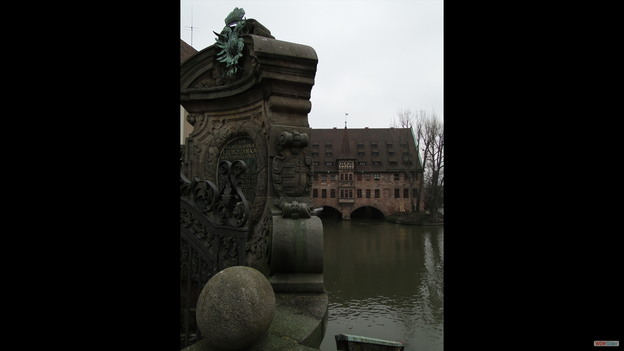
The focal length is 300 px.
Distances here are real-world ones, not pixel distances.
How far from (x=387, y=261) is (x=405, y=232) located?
11038mm

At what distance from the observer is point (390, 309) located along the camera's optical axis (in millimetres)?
7785

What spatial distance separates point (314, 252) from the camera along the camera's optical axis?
3.67 m

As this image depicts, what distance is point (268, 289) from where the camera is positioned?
2018 mm

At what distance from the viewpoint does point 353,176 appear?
35.8 metres

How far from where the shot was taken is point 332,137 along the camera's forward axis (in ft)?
129

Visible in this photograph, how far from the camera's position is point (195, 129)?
17.9 ft

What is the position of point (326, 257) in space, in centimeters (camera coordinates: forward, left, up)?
(1351, -64, -364)

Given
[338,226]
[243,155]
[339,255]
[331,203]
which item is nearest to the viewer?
[243,155]

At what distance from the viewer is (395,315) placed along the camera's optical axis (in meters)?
7.45

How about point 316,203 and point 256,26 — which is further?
point 316,203

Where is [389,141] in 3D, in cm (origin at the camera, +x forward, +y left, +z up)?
(3881, -988, 435)

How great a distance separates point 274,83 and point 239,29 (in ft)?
4.16

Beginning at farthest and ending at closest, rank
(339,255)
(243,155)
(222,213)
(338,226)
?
(338,226) → (339,255) → (243,155) → (222,213)

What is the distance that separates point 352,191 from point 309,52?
1248 inches

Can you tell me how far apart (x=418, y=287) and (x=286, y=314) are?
792 cm

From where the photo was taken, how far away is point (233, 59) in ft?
15.6

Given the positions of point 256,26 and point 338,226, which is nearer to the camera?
point 256,26

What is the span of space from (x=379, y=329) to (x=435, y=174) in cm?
2454

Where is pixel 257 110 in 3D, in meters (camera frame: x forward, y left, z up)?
(4.66, 0.84, 0.99)

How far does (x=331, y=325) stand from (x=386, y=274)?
15.9 ft

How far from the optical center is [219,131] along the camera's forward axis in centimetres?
519

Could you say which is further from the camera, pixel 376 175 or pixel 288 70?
pixel 376 175
